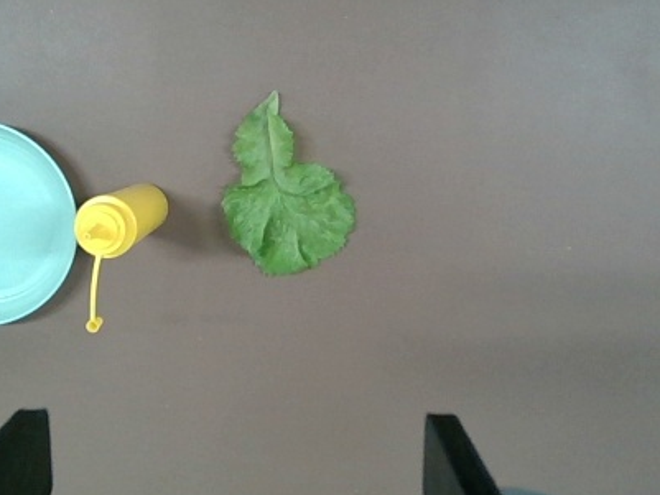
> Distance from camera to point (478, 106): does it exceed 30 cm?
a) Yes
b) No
a
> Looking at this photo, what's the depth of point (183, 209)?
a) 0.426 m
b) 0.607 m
b
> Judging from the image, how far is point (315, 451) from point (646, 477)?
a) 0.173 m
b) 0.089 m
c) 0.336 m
c
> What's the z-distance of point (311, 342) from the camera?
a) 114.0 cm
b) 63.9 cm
b
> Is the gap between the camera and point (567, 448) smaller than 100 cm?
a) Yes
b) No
a
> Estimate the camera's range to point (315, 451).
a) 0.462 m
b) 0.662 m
b
